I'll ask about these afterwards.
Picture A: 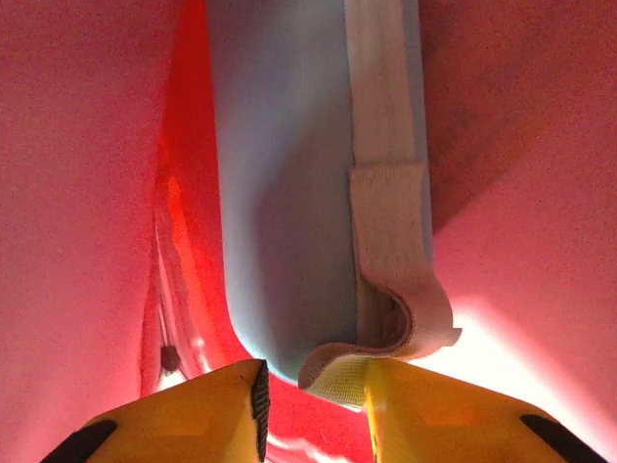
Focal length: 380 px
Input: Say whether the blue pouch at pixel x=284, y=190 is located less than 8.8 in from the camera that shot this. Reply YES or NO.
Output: YES
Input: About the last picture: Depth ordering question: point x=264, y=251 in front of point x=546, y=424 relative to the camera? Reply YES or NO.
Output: NO
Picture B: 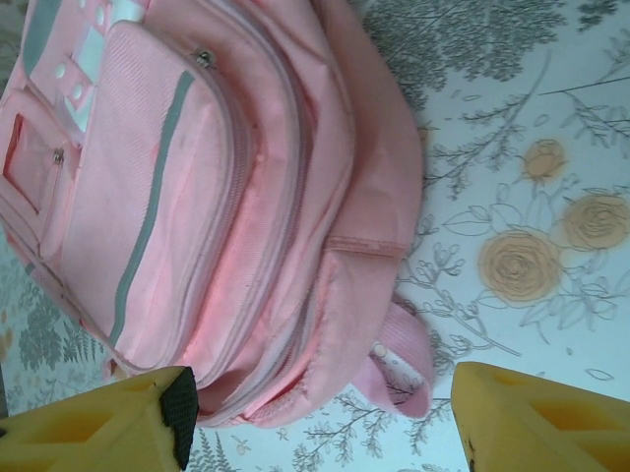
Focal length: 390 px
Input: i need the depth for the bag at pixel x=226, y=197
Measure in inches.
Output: ~7.9 in
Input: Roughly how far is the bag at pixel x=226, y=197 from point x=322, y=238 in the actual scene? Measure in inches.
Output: ~2.2 in
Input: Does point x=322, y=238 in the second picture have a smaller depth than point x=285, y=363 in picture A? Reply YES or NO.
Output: NO
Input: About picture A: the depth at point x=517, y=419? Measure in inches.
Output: ~2.4 in
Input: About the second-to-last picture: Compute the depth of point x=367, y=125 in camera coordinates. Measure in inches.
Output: ~3.8 in
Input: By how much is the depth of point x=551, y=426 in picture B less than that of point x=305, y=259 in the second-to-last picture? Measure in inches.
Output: 1.6 in
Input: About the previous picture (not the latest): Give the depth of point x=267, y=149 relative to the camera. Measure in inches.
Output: ~4.2 in
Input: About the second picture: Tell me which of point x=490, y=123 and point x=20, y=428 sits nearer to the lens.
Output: point x=20, y=428
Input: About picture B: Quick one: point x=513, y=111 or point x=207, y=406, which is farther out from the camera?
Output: point x=207, y=406
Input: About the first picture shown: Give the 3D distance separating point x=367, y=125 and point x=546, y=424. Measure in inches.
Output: ~2.8 in
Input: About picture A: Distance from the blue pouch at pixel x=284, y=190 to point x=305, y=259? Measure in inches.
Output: ~0.8 in
